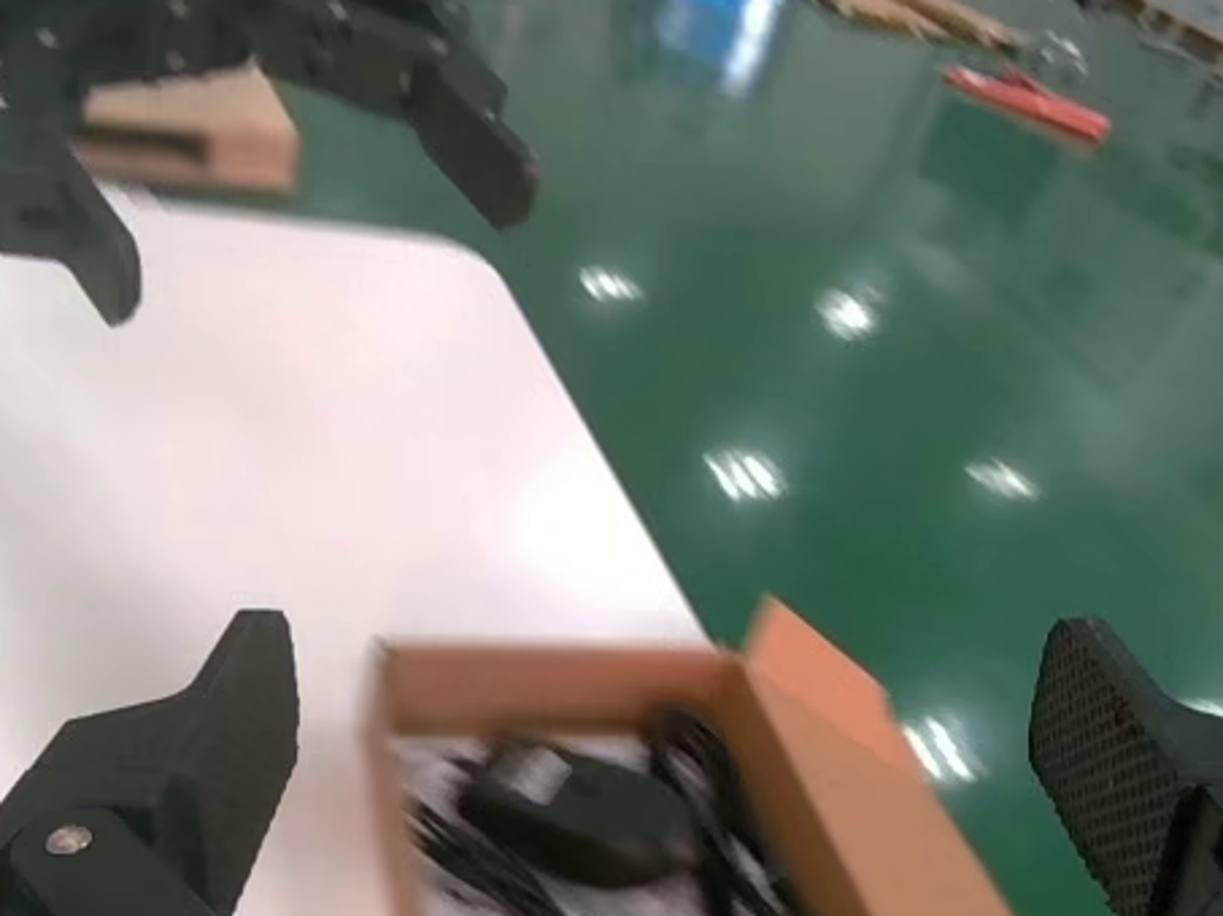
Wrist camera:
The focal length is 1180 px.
**Question:** Let me know whether the mouse at column 568, row 814 exceeds 6.9cm in width.
**Answer:** no

**Question:** Please estimate the real-world length of the mouse at column 568, row 814, taking its longest visible dimension.
**Answer:** roughly 10cm

**Question:** What's the depth of the mouse at column 568, row 814 in this frame?
**Answer:** roughly 48cm

